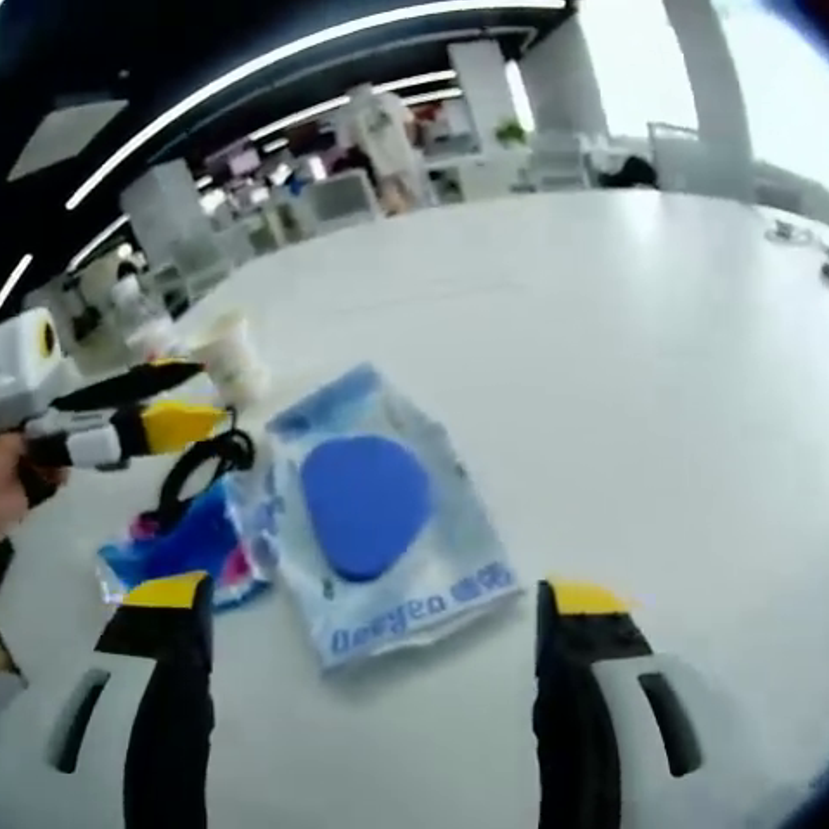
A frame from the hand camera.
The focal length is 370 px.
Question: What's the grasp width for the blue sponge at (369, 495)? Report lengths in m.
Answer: 0.073

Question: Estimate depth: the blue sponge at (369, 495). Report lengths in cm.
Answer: 21.6

